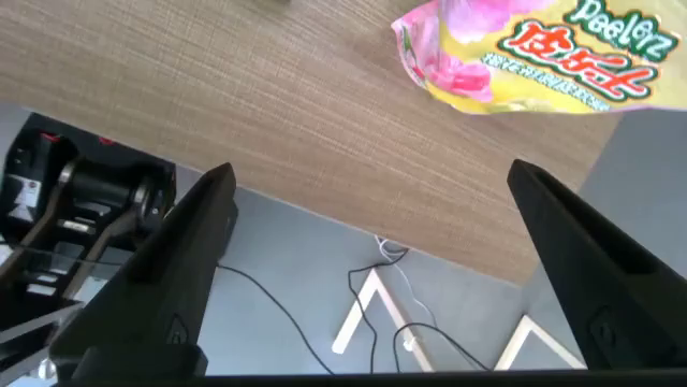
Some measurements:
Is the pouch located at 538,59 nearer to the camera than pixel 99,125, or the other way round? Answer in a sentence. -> When pixel 99,125 and the pouch located at 538,59 are compared by distance to the camera, the closer is the pouch located at 538,59.
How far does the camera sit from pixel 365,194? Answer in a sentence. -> By my estimate, pixel 365,194 is 13.1 inches from the camera.
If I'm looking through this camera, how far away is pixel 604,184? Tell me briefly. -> The camera sees pixel 604,184 at a depth of 51.2 inches.
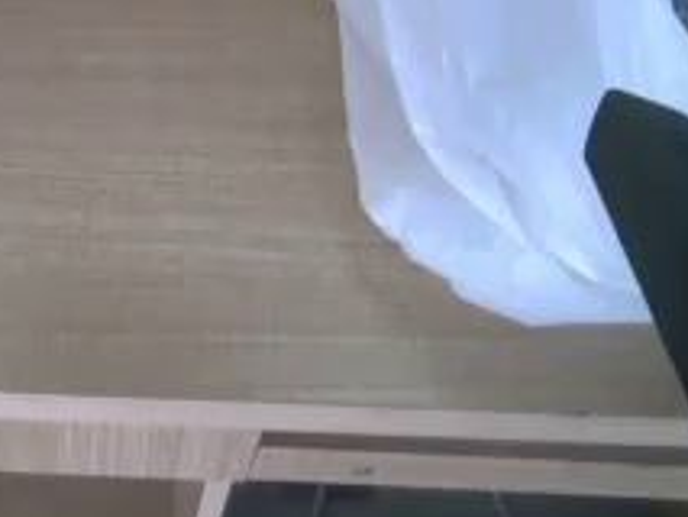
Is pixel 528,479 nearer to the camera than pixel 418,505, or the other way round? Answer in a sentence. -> When pixel 418,505 and pixel 528,479 are compared by distance to the camera, the closer is pixel 528,479.
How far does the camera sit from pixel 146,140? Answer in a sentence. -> By my estimate, pixel 146,140 is 18.3 inches from the camera.
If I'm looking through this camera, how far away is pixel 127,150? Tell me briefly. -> The camera sees pixel 127,150 at a depth of 18.1 inches.
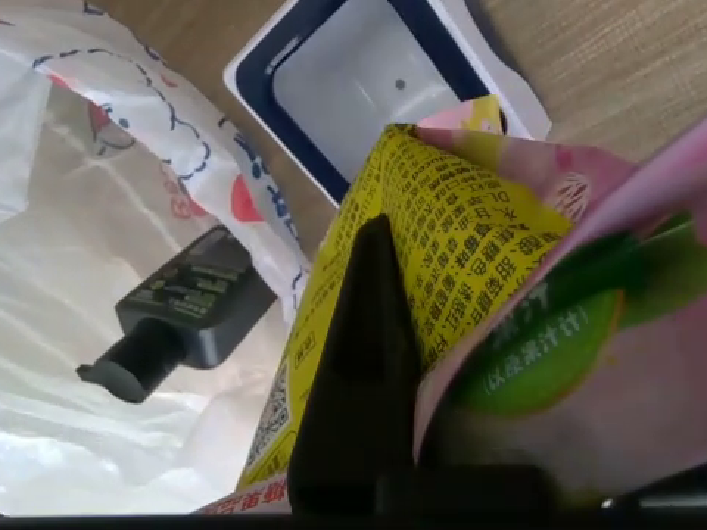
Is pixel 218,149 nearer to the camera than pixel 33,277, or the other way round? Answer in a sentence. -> When pixel 33,277 and pixel 218,149 are compared by distance to the camera, the closer is pixel 218,149.
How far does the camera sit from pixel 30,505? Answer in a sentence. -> By my estimate, pixel 30,505 is 10.1 inches from the camera.
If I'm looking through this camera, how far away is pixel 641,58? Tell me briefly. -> The camera sees pixel 641,58 at a depth of 7.9 inches.
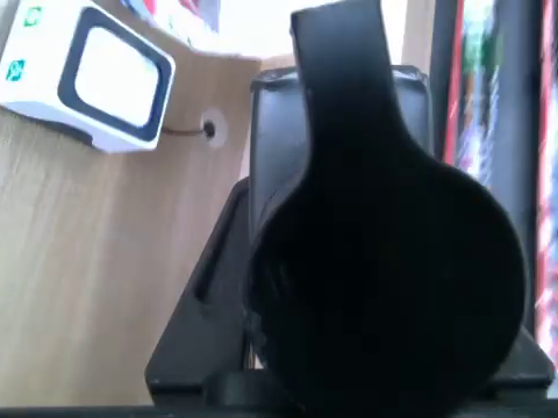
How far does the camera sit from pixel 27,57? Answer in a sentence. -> By my estimate, pixel 27,57 is 11.0 inches from the camera.
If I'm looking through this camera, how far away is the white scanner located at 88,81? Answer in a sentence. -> The camera sees the white scanner located at 88,81 at a depth of 11.7 inches.
